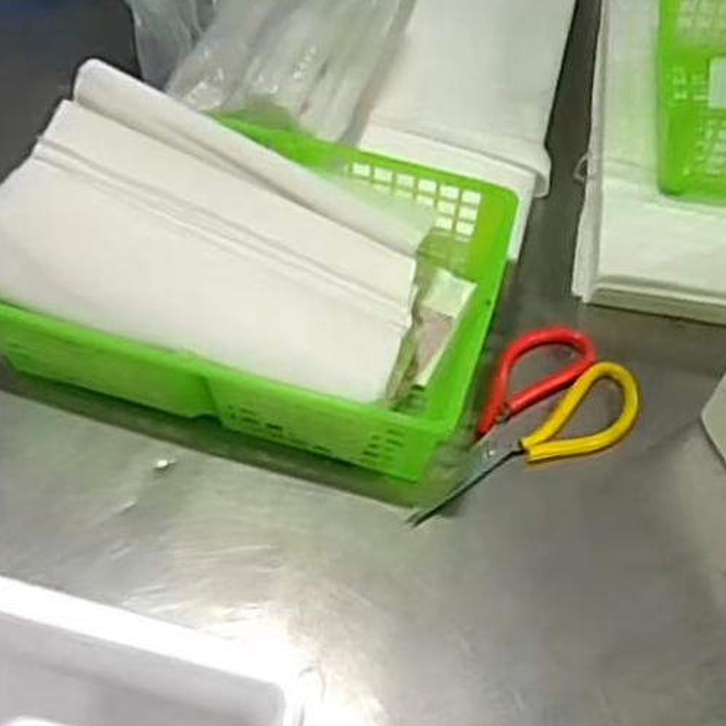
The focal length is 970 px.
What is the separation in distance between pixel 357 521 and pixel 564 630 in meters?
0.153

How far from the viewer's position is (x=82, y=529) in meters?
0.659

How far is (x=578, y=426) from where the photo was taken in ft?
2.317

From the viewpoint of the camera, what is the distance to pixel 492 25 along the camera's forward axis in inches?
35.70

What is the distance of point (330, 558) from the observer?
0.647 metres

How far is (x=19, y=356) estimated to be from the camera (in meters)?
0.694

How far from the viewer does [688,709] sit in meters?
0.596

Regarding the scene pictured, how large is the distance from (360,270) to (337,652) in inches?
10.18

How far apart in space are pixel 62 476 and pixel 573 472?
35.9cm

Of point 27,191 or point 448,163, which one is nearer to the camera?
point 27,191

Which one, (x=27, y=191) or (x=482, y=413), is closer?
(x=27, y=191)

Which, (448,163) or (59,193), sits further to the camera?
(448,163)

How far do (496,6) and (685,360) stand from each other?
394 mm

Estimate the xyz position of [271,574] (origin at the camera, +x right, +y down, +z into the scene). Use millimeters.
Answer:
(-60, 138, 638)

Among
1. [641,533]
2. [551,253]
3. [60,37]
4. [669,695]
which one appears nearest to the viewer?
[669,695]

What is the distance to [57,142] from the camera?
649 mm

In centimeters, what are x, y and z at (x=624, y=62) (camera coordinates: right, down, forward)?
(23.5, -27.0, 86.5)

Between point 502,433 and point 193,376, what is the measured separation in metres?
0.223

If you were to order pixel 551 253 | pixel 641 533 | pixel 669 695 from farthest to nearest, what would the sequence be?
pixel 551 253
pixel 641 533
pixel 669 695

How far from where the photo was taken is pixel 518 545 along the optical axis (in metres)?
0.658

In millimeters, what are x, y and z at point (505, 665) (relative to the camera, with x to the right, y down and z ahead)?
(90, 191, 615)

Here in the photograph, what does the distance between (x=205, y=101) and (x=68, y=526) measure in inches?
12.99

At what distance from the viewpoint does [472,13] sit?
3.007ft
